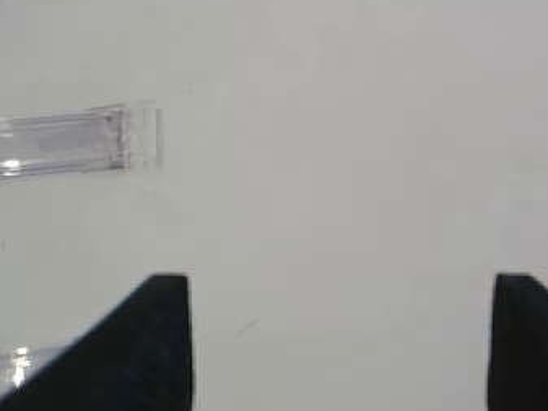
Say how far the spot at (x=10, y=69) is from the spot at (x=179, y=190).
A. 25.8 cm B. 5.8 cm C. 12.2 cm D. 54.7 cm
C.
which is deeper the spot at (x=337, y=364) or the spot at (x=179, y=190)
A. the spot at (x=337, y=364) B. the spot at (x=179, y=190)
B.
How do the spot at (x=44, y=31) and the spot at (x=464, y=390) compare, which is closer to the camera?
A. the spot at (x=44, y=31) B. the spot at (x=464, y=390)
B.
